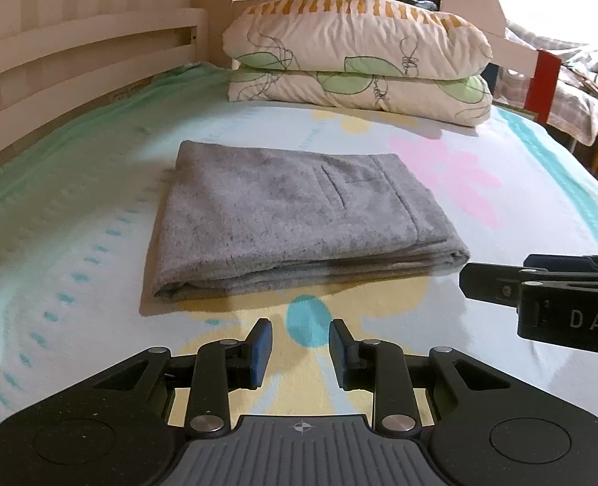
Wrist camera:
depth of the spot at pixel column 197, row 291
0.240m.
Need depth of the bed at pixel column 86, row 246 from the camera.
0.282m.
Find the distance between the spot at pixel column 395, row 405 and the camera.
0.066m.
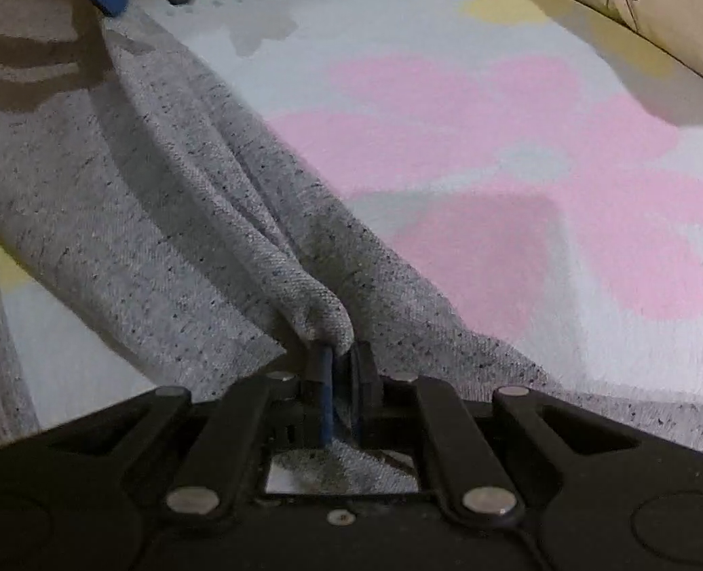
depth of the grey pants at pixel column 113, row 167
0.182m.
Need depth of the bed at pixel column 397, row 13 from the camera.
0.336m.
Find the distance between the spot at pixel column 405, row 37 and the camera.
0.315m.
